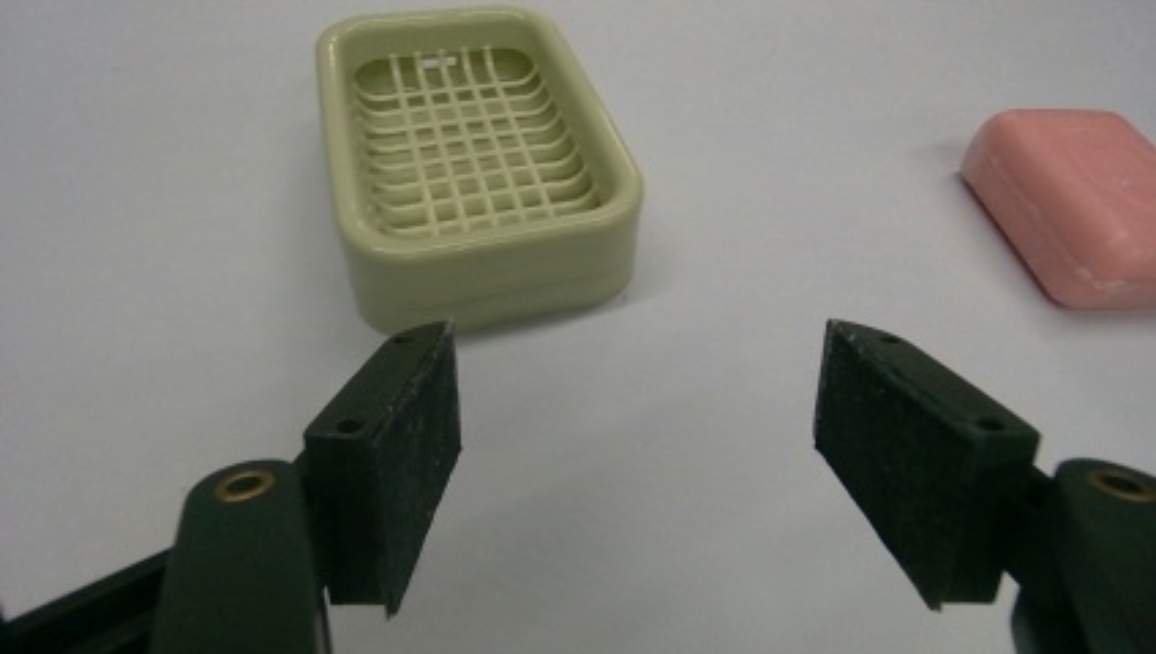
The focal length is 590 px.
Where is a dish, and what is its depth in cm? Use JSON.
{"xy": [475, 164], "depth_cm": 19.0}
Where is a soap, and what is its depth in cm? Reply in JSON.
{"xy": [1075, 205], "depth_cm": 18.6}
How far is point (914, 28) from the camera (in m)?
0.305
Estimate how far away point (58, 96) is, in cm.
22.1
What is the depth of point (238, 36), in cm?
25.4
